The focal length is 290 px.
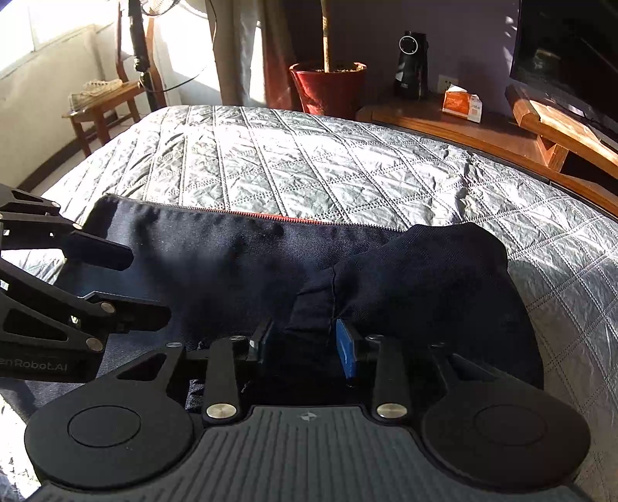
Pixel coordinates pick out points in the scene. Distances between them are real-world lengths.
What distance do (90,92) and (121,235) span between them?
3.803ft

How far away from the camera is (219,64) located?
86.0 centimetres

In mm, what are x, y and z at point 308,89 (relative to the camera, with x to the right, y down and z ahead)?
(0, -536, 799)

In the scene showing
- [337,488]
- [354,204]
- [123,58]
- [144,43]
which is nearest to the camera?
[337,488]

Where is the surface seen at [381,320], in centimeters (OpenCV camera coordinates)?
(3.5, 3.0, 13.6)

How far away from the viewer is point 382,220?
0.253 m

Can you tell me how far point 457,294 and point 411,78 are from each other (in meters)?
0.953

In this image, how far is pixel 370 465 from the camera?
0.041m

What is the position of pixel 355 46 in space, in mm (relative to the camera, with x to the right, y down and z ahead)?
(187, -862, 922)

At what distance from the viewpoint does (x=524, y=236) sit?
9.14 inches

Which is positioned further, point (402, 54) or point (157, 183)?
point (402, 54)

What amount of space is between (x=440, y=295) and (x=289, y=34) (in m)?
1.127

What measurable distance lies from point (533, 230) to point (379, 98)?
2.623 ft

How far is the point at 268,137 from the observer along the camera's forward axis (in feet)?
1.187

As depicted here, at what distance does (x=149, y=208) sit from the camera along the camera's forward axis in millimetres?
252

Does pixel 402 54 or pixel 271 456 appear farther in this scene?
pixel 402 54

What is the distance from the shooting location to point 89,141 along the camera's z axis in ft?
3.621

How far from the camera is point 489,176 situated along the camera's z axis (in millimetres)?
294

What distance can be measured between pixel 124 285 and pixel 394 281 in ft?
0.688

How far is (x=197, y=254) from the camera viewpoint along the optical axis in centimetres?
21.9

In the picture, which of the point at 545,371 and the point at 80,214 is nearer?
the point at 545,371

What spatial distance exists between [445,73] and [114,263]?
4.042ft

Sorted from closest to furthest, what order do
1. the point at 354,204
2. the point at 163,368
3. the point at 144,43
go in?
the point at 163,368, the point at 354,204, the point at 144,43
